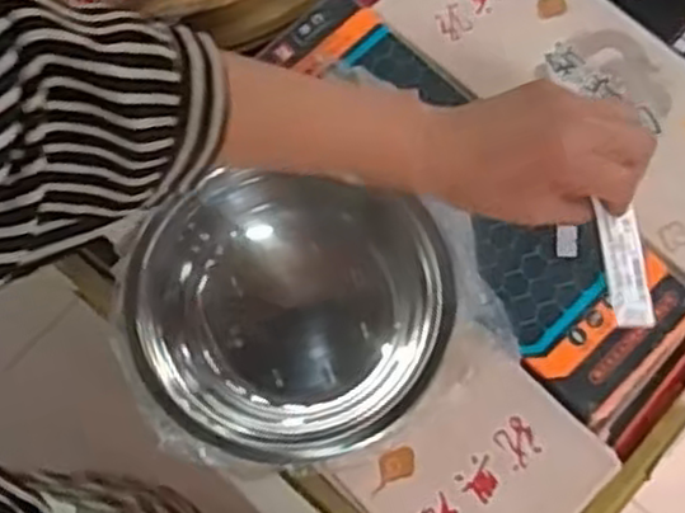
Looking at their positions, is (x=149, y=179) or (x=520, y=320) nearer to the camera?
(x=149, y=179)

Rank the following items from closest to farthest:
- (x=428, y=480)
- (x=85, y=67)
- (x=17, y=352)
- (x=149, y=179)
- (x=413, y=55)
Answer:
(x=85, y=67), (x=149, y=179), (x=428, y=480), (x=413, y=55), (x=17, y=352)

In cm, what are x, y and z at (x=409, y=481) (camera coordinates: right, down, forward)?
(4.0, 13.4, 56.9)

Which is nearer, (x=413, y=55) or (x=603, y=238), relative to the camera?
(x=603, y=238)

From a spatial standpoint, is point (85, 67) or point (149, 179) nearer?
point (85, 67)

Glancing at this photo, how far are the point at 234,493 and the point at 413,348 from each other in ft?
2.968

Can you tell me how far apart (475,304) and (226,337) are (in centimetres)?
15.4

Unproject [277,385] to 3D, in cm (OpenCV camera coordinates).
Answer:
(-3.9, 7.8, 58.7)

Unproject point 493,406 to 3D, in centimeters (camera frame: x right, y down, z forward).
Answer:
(9.1, 9.1, 57.5)

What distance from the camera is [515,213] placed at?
1.680ft

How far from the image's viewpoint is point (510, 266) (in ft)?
2.030

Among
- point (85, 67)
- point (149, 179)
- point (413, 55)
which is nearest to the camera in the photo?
point (85, 67)

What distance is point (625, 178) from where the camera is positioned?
0.497 meters

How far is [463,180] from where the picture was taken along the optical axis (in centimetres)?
49.7

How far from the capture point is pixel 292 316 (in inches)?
23.56

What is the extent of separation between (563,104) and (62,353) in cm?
104.1

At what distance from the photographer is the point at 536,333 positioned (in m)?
0.603

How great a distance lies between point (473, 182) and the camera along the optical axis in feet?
1.628

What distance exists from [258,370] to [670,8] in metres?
0.413

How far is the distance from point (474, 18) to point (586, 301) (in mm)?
229

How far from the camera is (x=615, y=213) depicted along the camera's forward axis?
1.697ft

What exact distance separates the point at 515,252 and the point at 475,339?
0.247ft

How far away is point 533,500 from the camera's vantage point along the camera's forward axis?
1.841 ft
